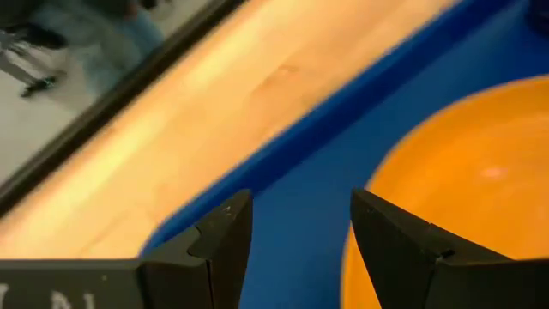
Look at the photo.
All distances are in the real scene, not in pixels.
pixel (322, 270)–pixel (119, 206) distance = 196 millimetres
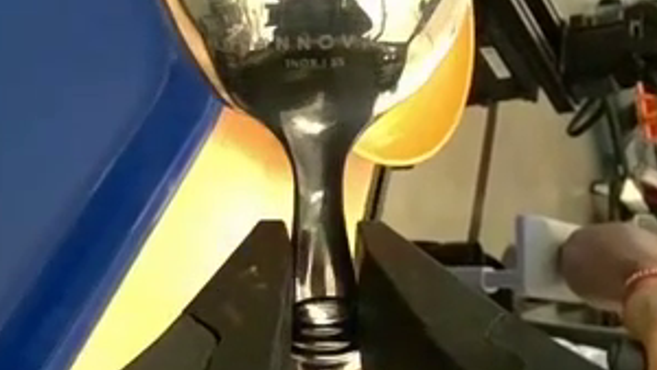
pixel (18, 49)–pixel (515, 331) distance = 235 millimetres
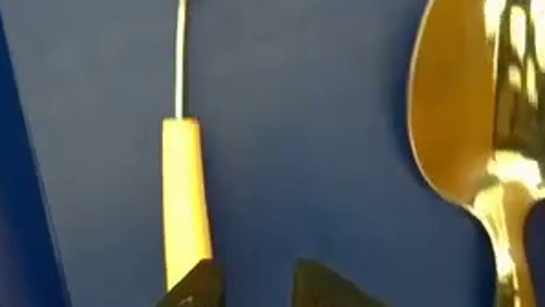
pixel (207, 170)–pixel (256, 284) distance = 32 millimetres
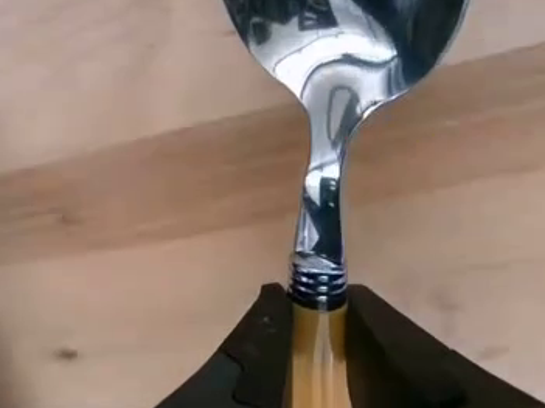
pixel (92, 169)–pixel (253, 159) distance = 38 millimetres
